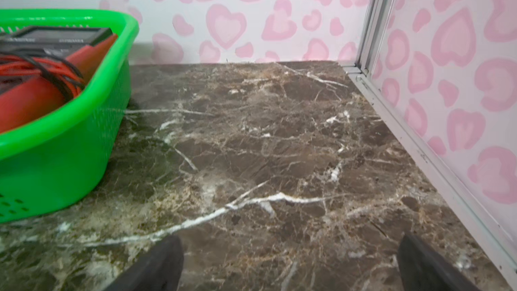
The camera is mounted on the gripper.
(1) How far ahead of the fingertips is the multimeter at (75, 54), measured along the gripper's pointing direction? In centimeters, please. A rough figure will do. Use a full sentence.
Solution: The approach depth from the fingertips to the multimeter at (75, 54) is about 14cm.
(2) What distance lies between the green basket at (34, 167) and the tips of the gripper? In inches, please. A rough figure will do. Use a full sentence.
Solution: Measured from the fingertips, the green basket at (34, 167) is 7in away.
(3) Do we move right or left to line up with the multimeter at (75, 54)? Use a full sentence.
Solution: To center on the multimeter at (75, 54), the arm must translate left.
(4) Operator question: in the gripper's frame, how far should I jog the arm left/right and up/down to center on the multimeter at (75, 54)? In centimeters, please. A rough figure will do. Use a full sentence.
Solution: The sideways and vertical offset from the gripper's axis to the multimeter at (75, 54) is 19cm to the left and 4cm up.
